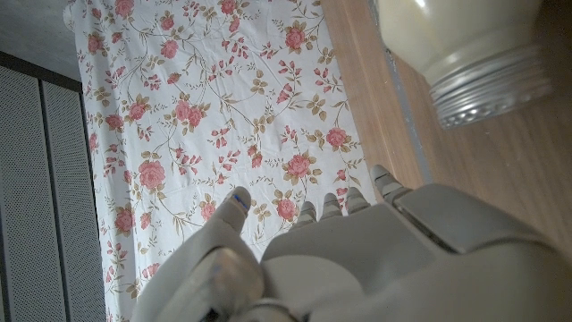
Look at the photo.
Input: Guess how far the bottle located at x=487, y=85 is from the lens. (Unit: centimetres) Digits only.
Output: 8.1
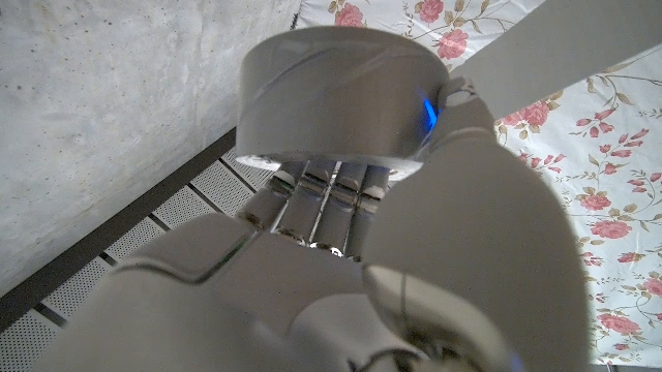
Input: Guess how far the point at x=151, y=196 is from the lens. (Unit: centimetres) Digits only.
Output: 104.1
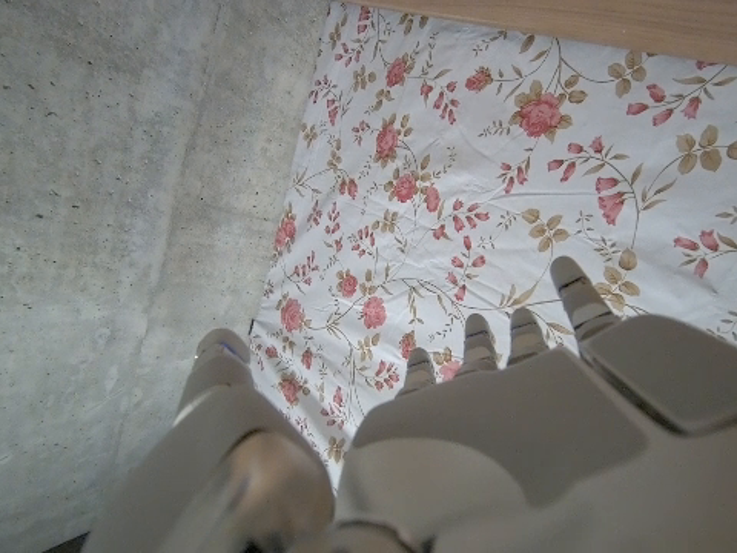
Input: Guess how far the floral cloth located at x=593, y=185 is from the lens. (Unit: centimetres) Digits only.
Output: 43.6
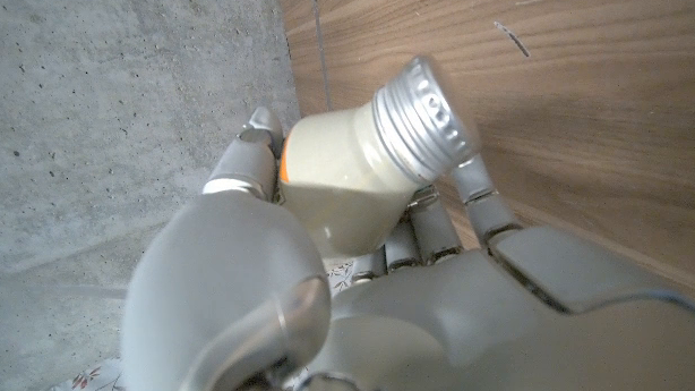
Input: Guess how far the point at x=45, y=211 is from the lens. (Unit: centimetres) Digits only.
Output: 54.9
